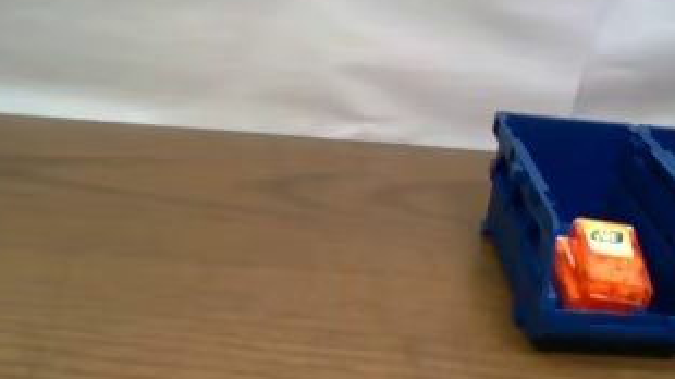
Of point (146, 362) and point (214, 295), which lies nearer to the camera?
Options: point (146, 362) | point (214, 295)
point (146, 362)
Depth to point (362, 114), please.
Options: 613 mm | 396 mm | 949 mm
613 mm
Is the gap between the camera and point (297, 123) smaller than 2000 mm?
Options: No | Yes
Yes
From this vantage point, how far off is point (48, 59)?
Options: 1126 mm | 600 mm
600 mm
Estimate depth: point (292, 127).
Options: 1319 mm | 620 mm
620 mm
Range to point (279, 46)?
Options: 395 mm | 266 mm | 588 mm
588 mm
